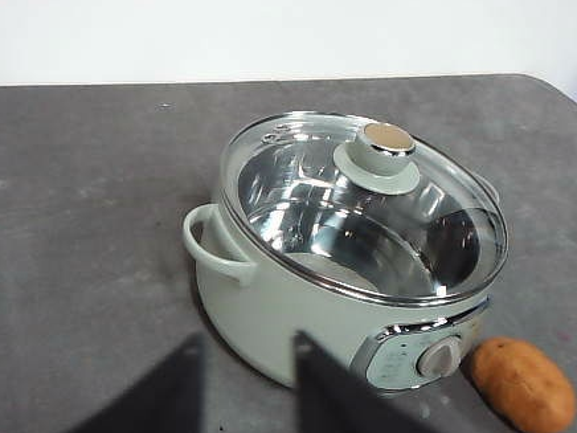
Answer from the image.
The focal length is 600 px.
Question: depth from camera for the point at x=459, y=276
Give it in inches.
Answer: 19.9 inches

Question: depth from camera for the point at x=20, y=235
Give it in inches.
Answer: 21.6 inches

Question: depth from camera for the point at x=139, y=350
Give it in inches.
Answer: 19.1 inches

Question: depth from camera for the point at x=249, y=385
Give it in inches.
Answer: 19.2 inches

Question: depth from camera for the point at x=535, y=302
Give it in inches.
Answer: 25.8 inches

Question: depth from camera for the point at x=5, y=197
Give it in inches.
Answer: 22.9 inches

